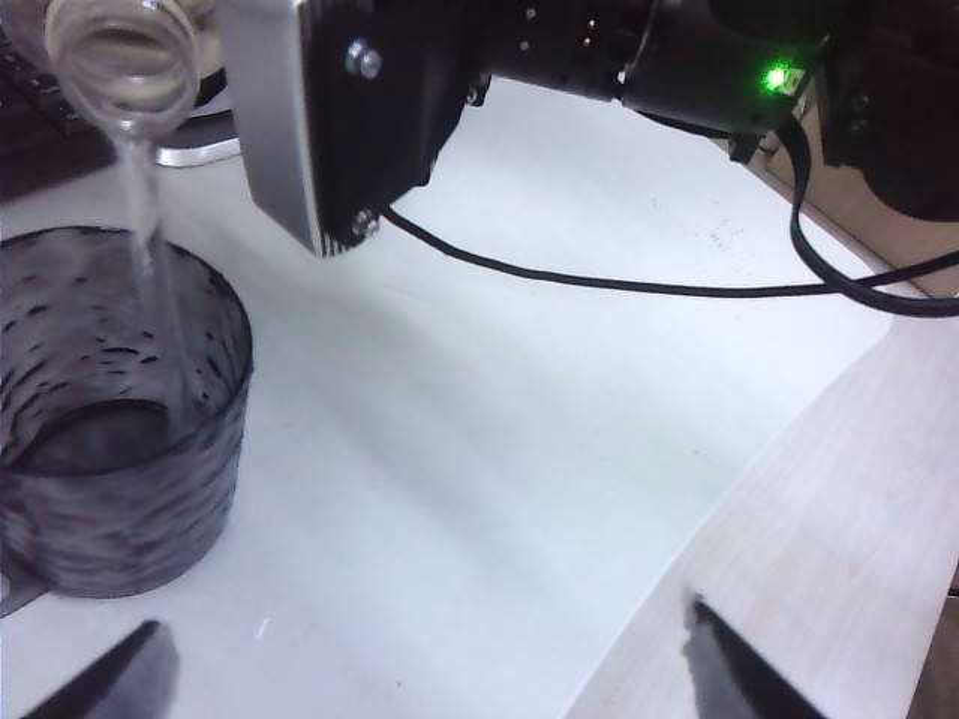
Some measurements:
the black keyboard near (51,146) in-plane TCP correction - 18 cm to the left, 2 cm up.
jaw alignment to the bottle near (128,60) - 7 cm to the left, 7 cm up.
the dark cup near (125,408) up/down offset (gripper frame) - 6 cm down.
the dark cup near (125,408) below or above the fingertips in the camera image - Above.
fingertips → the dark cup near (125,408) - 21 cm.
